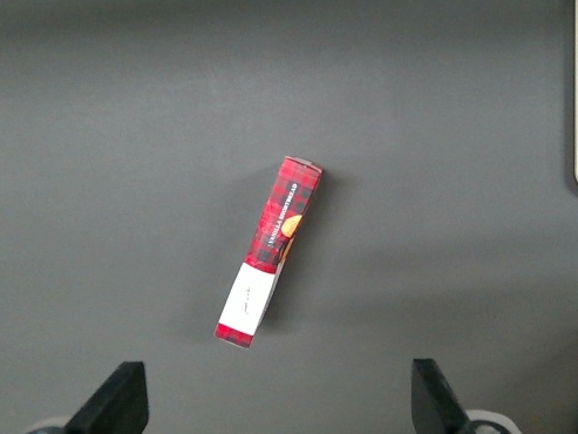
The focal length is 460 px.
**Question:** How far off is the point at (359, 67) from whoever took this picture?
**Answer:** 537 mm

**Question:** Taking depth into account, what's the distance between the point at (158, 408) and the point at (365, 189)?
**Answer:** 400 mm

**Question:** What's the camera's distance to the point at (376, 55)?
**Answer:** 534 mm

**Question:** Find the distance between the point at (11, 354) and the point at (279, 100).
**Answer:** 489 mm

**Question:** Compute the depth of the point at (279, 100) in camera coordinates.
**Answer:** 550 mm

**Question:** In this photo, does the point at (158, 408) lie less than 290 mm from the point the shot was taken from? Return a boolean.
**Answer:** false

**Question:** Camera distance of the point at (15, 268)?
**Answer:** 602 mm

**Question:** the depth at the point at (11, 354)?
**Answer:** 619 mm

